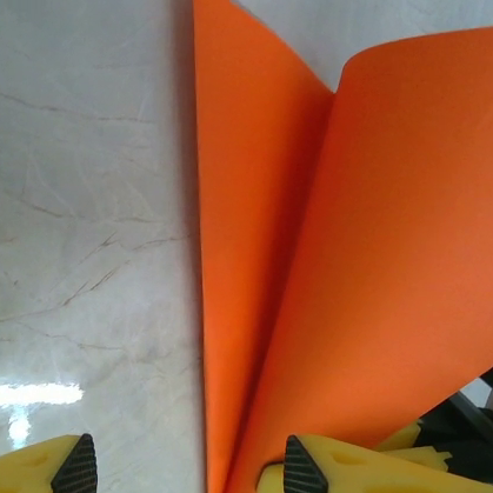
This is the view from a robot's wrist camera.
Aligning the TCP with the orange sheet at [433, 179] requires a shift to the right.
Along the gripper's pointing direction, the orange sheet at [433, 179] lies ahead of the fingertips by 51 mm.
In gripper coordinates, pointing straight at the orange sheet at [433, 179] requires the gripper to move up.
